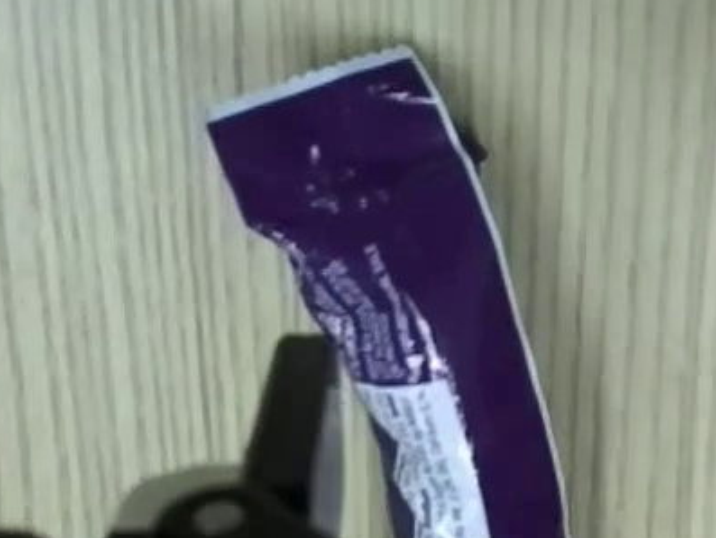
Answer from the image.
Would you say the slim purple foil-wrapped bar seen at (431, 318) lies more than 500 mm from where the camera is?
no
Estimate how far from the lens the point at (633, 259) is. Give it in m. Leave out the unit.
0.254
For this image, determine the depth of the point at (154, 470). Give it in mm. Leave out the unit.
280
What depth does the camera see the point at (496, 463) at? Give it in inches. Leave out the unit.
9.6
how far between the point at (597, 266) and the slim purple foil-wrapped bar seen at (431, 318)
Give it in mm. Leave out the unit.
40
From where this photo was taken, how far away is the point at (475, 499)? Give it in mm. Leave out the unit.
245
